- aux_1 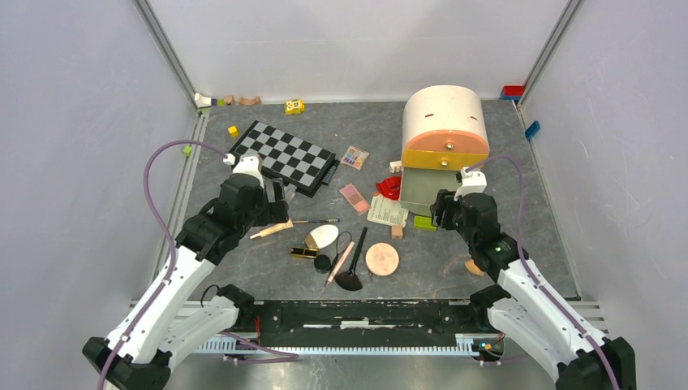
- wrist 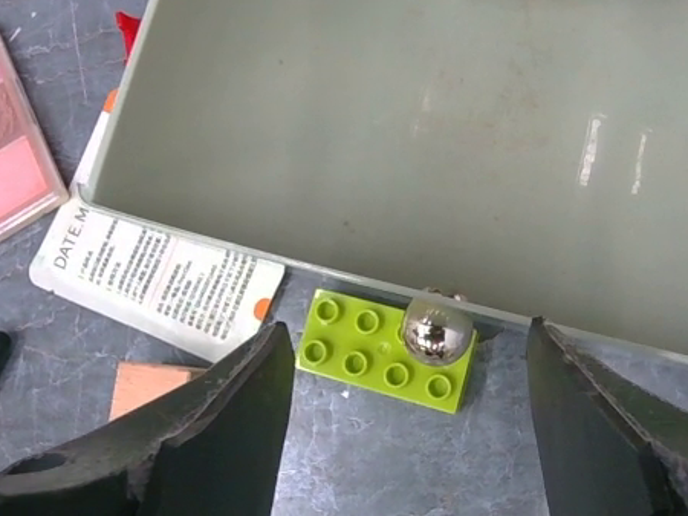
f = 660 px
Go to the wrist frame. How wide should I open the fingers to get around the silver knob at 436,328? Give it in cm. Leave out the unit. 2.1
